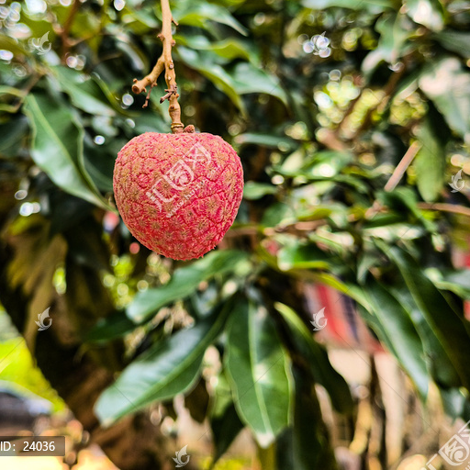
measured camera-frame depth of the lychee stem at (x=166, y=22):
16.6cm
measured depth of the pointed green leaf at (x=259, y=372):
30.7cm
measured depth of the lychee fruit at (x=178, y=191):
18.2cm
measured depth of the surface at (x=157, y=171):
18.5cm
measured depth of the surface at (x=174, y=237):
18.3cm
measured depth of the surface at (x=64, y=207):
32.7cm
